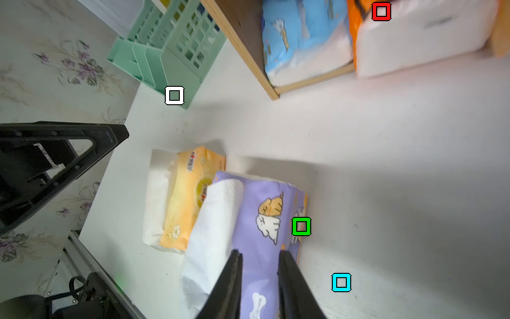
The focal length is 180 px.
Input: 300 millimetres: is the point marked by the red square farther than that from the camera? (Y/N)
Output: N
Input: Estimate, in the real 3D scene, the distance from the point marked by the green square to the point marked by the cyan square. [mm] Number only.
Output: 57
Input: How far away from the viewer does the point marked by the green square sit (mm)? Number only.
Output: 190
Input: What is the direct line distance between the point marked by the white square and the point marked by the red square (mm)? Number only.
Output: 340
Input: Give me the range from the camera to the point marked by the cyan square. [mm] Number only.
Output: 167
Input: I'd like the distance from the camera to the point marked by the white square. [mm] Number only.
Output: 357
